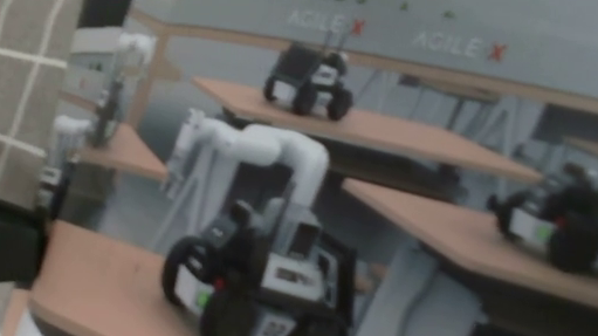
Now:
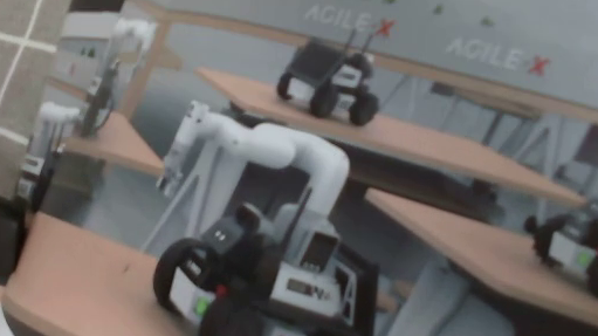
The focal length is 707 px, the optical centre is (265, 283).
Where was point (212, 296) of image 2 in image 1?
[211, 289]
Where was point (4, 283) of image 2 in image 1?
[29, 288]
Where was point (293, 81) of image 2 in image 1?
[277, 83]
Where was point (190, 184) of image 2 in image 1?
[190, 186]
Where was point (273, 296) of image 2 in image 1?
[263, 285]
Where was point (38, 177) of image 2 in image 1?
[55, 187]
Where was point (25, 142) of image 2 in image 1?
[42, 154]
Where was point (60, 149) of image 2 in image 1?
[74, 159]
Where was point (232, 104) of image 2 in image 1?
[224, 109]
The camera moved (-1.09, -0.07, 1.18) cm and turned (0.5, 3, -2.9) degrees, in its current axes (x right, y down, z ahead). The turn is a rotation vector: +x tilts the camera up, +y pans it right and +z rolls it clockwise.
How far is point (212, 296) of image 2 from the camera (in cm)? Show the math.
In image 1: (211, 289)
Lens distortion: small
With the camera's turn undone = (211, 289) rotated by (-0.5, -3, 2.9) degrees = (173, 292)
Shift in x = 173 - 212 = -39 px
Pixels from centre = 173 - 265 = -92 px
Depth = (focal length × move right - pixels from centre × move ahead) / shift = (707 × (-1.09) - (-92) × 1.18) / (-39) = (-770.63 - (-108.56)) / (-39) = -662.07 / (-39) = 17.0 cm
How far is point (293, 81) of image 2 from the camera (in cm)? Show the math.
In image 1: (277, 83)
Lens distortion: small
With the camera's turn undone = (277, 83) rotated by (-0.5, -3, 2.9) degrees = (250, 90)
Shift in x = 250 - 293 = -43 px
Pixels from centre = 250 - 265 = -15 px
Depth = (focal length × move right - pixels from centre × move ahead) / shift = (707 × (-1.09) - (-15) × 1.18) / (-43) = (-770.63 - (-17.7)) / (-43) = -752.93 / (-43) = 17.5 cm
